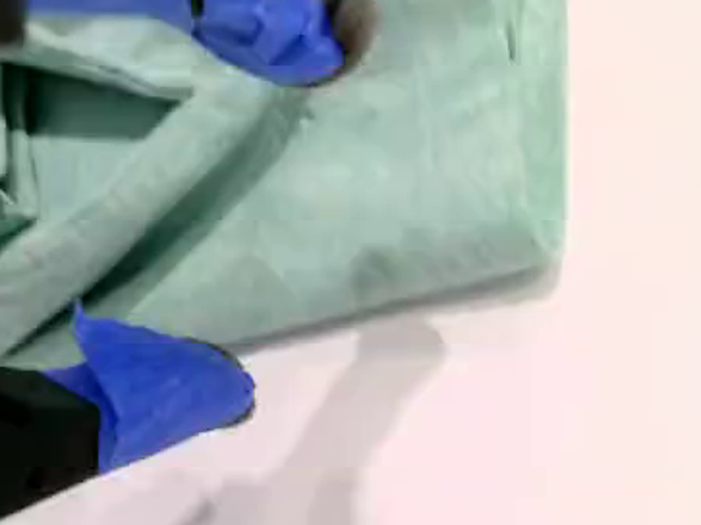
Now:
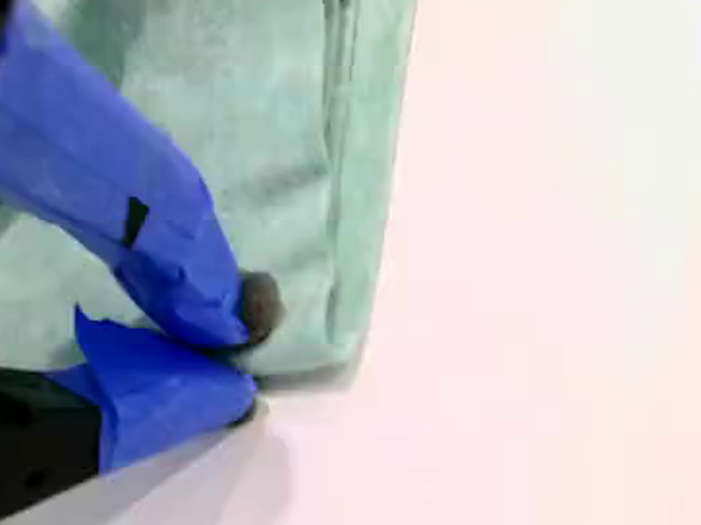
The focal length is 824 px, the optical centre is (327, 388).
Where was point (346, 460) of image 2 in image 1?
[511, 445]
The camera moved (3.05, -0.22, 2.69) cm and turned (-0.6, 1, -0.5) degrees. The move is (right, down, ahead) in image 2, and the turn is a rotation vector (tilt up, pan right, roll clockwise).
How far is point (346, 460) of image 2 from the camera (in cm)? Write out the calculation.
Match in image 1: (511, 445)
Lens distortion: small
With the camera's turn undone = (511, 445) rotated by (0.6, -1, 0.5) degrees = (495, 438)
Shift in x = 495 − 346 = 149 px
Pixels from centre = 495 − 327 = 168 px
Depth = (focal length × move right − pixels from centre × move ahead) / shift = (824 × 3.05 − 168 × 2.69) / 149 = (2513.2 − 451.92) / 149 = 2061.28 / 149 = 13.8 cm
